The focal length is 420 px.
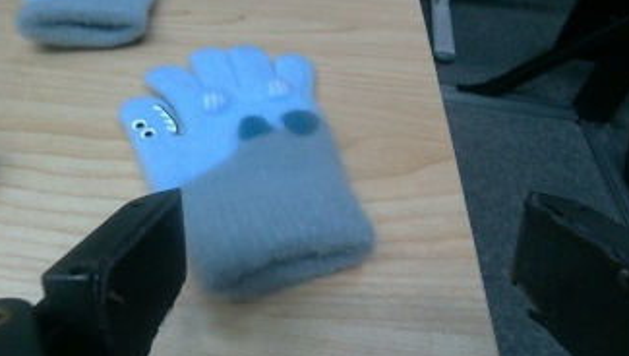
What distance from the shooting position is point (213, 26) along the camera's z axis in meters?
0.238

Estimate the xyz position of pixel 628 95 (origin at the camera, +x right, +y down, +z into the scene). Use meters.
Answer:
(0.956, -0.250, 1.303)

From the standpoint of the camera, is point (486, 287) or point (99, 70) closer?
point (99, 70)

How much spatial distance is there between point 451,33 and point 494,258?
88.7 cm

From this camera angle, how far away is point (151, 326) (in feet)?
0.251

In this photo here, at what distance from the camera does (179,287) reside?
0.296 ft

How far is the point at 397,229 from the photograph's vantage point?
0.489ft

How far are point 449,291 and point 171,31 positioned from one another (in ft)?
0.635

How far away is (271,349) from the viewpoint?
117 millimetres

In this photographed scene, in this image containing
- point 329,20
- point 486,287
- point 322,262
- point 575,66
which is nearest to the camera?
point 322,262

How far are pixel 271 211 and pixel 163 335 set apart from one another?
1.84 inches

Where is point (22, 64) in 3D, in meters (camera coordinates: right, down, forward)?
(-0.140, -0.054, 0.200)

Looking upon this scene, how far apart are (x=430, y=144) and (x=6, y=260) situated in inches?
6.34

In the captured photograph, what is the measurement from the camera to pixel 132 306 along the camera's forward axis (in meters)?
0.069

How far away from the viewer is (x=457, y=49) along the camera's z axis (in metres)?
1.473

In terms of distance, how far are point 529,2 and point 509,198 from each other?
1188 millimetres

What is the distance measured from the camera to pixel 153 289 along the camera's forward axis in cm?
7.7

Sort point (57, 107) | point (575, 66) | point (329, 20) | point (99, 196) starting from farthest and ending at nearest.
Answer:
point (575, 66) → point (329, 20) → point (57, 107) → point (99, 196)

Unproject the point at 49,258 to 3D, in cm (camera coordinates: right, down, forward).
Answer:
(-8.4, 2.5, 13.0)

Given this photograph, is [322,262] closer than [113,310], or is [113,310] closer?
[113,310]

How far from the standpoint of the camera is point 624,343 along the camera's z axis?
63mm

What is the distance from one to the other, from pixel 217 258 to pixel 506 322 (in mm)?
837
